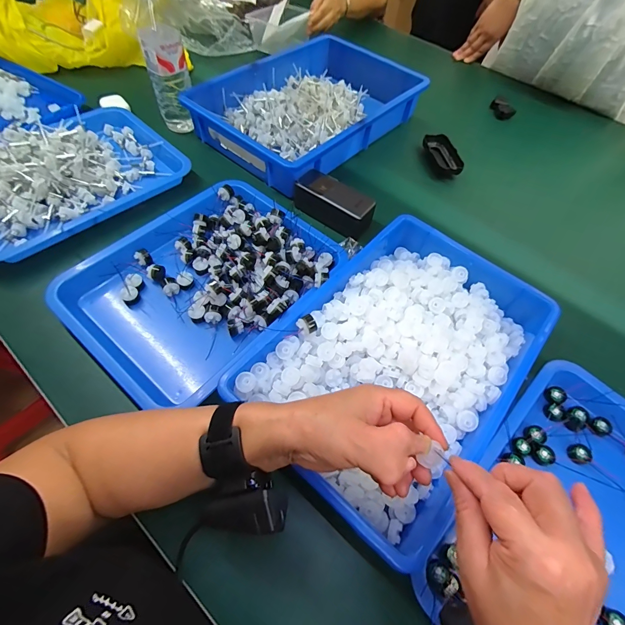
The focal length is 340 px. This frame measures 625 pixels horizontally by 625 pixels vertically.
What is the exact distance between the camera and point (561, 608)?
176mm

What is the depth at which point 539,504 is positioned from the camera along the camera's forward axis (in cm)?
20.8

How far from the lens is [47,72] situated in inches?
29.93

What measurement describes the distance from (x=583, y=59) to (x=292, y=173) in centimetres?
73.8

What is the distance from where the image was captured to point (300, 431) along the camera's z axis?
256mm

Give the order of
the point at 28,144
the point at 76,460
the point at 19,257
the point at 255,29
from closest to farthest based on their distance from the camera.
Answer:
the point at 76,460 < the point at 19,257 < the point at 28,144 < the point at 255,29

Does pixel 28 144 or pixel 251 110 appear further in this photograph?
pixel 251 110

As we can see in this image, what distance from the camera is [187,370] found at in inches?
16.52

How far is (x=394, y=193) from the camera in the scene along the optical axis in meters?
0.645

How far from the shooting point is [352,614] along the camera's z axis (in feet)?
1.066

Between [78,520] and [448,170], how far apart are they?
74.4 cm

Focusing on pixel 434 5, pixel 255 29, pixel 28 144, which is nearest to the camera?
pixel 28 144

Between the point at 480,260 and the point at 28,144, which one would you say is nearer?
the point at 480,260

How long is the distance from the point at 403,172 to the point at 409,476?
0.581 meters

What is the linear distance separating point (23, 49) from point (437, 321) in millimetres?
1047

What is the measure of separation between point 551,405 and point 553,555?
288mm

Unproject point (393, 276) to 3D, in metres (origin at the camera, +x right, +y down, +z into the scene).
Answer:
(0.107, -0.048, 0.454)

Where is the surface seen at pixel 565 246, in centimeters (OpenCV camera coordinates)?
(46.4, -12.1, 62.7)

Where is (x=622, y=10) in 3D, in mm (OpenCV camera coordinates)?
(598, -581, 658)

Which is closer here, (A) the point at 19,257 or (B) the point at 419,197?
(A) the point at 19,257

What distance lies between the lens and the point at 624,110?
0.815m

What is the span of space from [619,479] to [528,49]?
96.6 cm

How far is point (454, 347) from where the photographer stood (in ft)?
1.336
